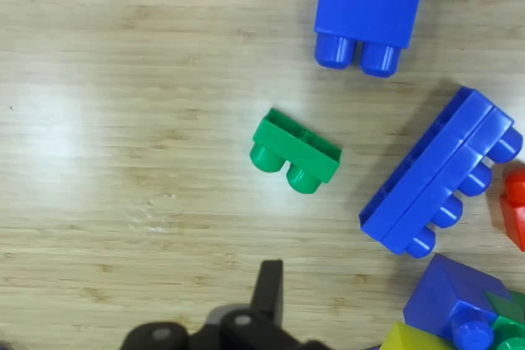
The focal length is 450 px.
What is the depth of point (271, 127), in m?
0.313
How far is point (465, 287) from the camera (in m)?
0.335
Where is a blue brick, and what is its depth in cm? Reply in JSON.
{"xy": [372, 22], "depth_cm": 29.0}
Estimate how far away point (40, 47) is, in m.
0.328
